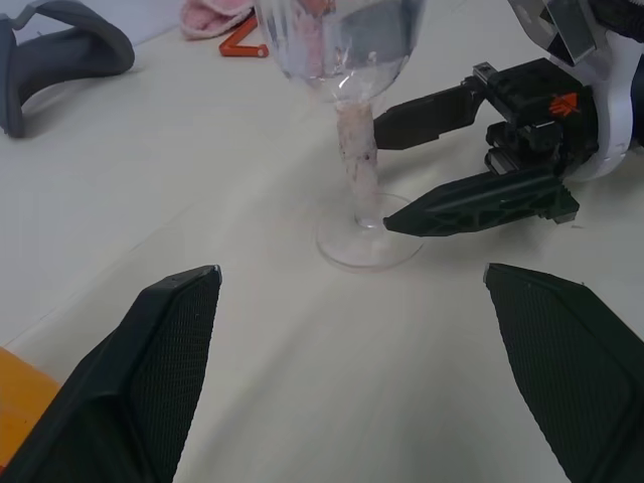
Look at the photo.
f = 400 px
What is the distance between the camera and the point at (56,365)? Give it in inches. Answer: 8.4 inches
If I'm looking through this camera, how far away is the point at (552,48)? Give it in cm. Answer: 18.8 centimeters
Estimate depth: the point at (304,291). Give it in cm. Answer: 22.4 centimeters
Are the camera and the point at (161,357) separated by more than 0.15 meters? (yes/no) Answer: No
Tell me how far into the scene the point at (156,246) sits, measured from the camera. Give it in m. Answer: 0.268 meters
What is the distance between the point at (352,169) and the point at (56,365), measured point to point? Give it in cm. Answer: 19.3 centimeters
